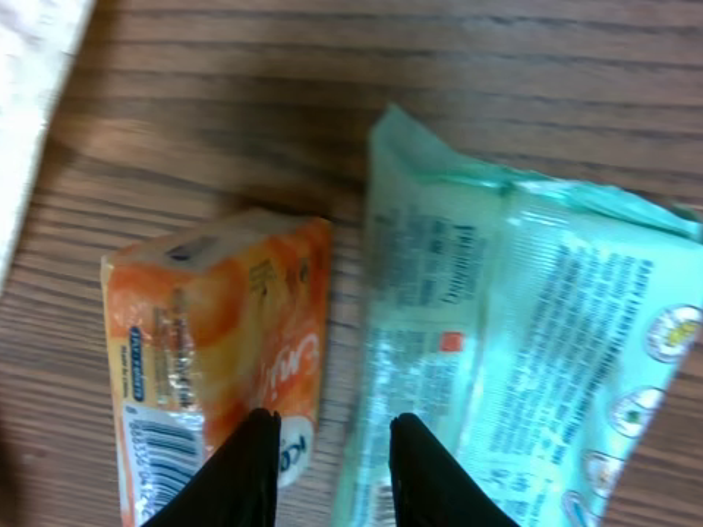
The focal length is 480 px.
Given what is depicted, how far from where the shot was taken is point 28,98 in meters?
0.100

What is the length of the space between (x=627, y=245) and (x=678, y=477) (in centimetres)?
9.7

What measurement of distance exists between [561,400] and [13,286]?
0.156 m

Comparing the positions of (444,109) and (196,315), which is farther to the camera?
(444,109)

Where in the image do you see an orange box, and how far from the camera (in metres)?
(218, 344), 0.084 metres

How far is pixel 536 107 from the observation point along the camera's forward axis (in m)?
0.116

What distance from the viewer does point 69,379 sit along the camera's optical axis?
0.149 meters

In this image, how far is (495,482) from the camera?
0.125 m

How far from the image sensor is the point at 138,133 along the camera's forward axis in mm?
124

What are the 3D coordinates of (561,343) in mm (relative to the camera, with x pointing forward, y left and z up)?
(104, -45, -17)

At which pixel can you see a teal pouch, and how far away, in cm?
[533,368], 11.0 cm

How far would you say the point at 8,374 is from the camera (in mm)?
150

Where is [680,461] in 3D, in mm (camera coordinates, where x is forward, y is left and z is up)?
(142, -97, -59)

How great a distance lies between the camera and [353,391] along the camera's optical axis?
5.64 inches

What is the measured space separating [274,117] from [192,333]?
0.211ft

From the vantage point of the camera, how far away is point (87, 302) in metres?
0.140

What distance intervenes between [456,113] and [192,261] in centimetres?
7.3

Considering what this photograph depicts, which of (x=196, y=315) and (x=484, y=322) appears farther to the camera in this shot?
(x=484, y=322)

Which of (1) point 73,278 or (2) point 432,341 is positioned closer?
(2) point 432,341
